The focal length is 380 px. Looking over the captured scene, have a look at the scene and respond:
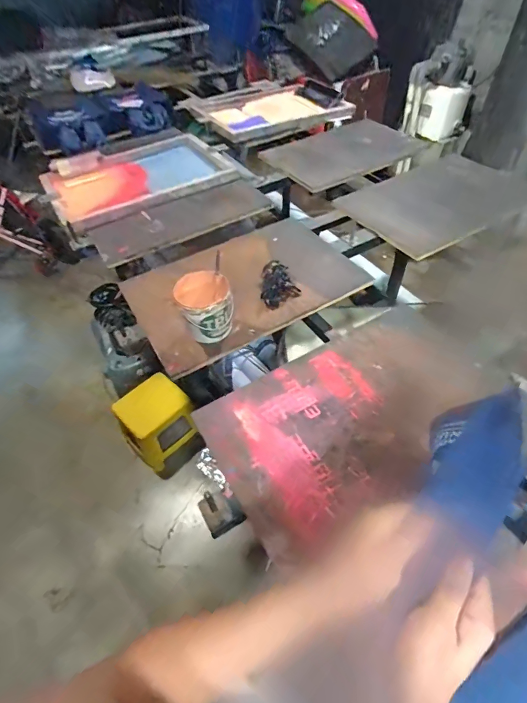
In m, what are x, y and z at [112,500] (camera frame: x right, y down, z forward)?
(-0.749, 0.736, 1.873)

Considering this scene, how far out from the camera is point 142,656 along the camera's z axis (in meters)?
0.361

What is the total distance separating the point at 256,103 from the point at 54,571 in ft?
8.435

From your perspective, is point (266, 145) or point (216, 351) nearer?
point (216, 351)

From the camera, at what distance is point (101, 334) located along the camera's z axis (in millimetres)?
2014

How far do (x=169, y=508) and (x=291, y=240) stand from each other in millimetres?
1205

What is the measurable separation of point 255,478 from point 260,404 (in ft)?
0.528

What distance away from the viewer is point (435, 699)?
0.938 feet

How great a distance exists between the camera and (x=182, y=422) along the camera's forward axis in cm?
167.9

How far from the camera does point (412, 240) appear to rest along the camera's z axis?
148.1cm

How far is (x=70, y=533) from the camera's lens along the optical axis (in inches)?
72.19

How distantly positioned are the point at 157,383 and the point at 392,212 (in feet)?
3.949

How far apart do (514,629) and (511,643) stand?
1.9 centimetres

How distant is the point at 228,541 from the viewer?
66.39 inches

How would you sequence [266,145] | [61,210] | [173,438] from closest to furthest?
[61,210]
[173,438]
[266,145]

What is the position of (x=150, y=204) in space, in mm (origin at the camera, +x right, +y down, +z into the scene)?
(-436, -567, 1451)

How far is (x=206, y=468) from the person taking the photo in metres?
1.629

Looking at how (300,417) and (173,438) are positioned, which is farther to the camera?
(173,438)

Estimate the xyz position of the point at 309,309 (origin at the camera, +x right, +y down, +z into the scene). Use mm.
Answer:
(122, -113, 1008)

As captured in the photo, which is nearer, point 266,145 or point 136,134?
point 266,145

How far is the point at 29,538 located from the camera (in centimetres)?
177.6

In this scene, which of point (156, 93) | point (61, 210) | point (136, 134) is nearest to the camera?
point (61, 210)

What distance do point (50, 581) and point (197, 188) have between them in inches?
71.69
